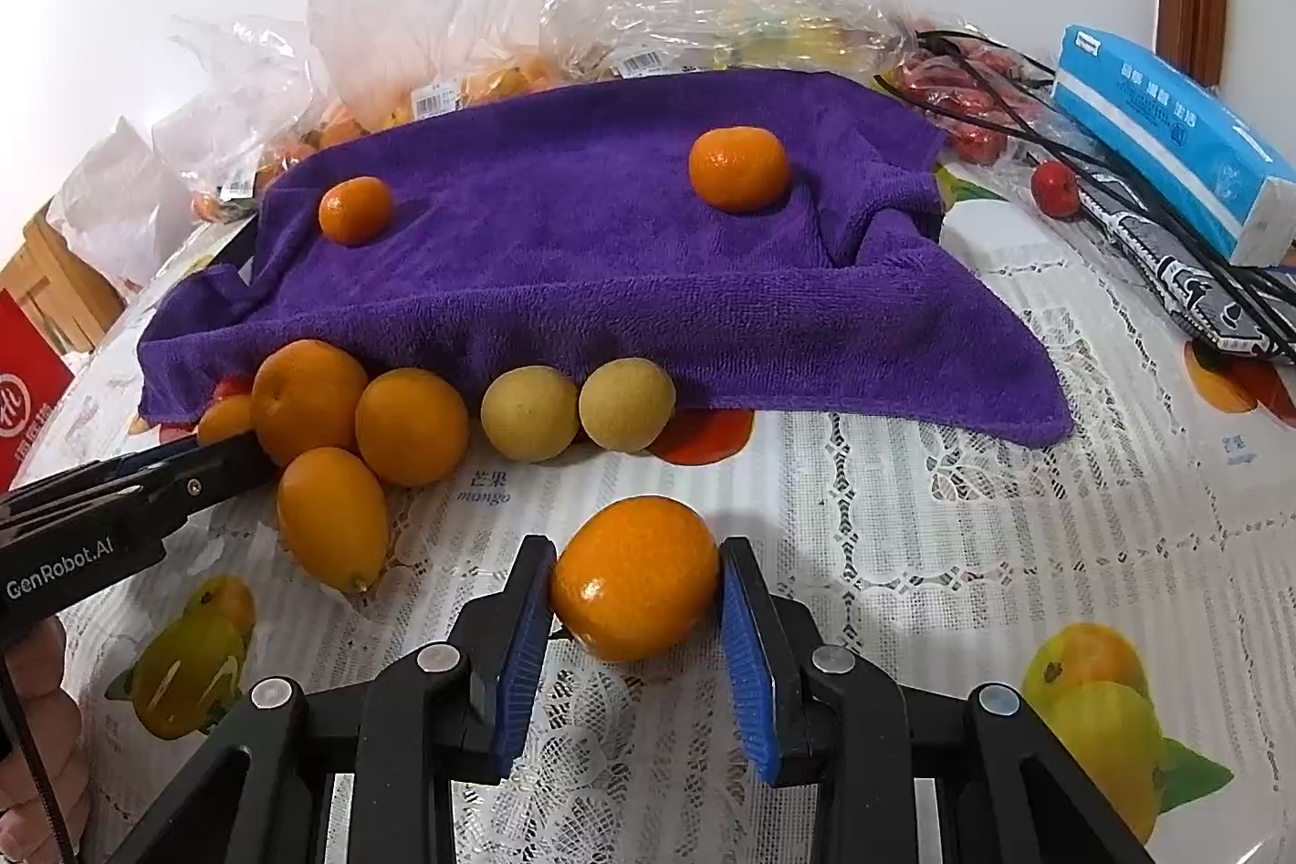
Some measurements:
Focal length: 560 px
<question>gripper aperture needed for the oval orange at (635, 588), in millimeters?</question>
<answer>34</answer>
<question>Estimate how far the oval orange at (635, 588) lies from the small red fruit at (1055, 186) in the physical scene. Answer in millimeters.</question>
<answer>254</answer>
<question>What's the distance from my viewpoint to the oval orange at (635, 588), in millimeters?</question>
<answer>98</answer>
